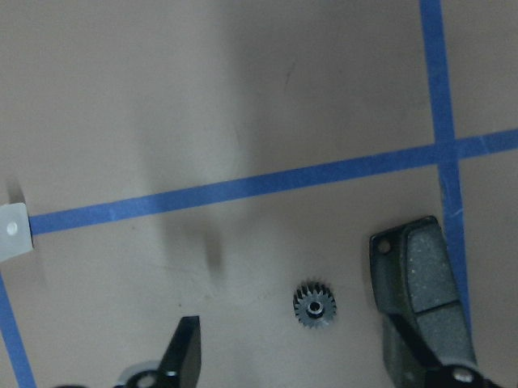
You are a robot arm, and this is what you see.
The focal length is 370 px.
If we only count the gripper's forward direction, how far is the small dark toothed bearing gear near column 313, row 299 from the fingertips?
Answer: About 0.038 metres.
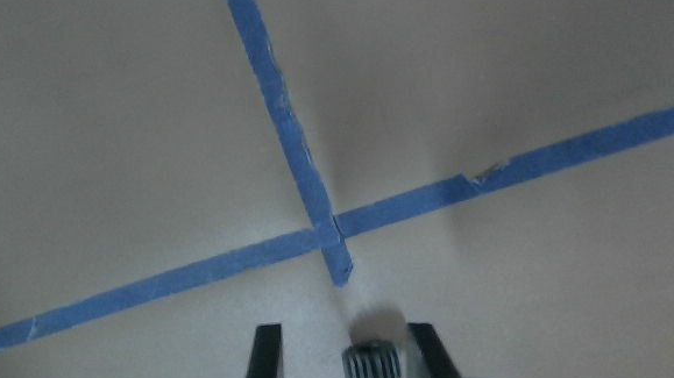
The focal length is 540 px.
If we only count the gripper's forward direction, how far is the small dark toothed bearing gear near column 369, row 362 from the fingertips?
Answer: About 0.046 metres.
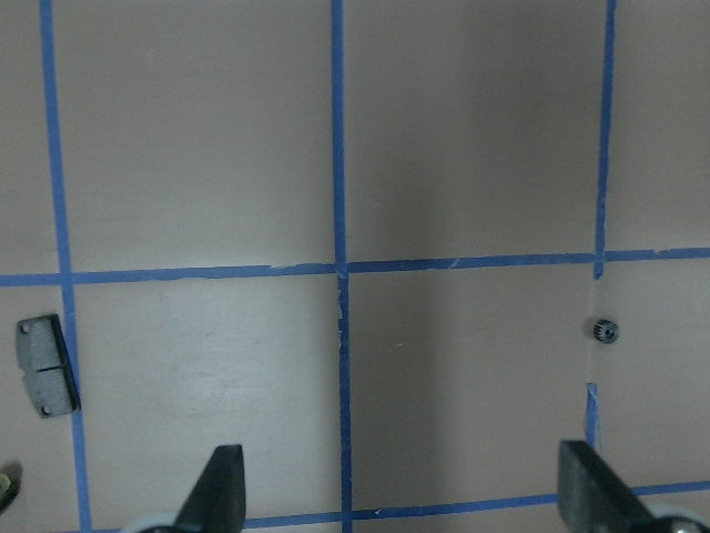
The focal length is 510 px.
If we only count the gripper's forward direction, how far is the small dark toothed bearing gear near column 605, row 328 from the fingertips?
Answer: About 0.323 metres.
